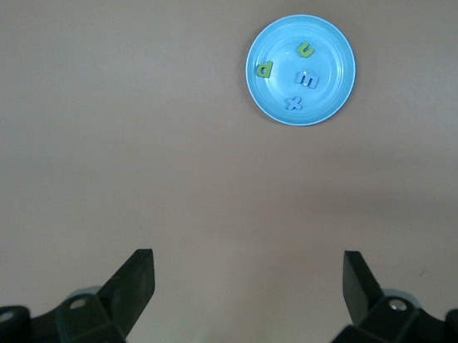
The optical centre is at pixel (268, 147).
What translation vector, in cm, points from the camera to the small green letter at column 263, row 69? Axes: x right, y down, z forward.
(-1.0, -14.6, 60.3)
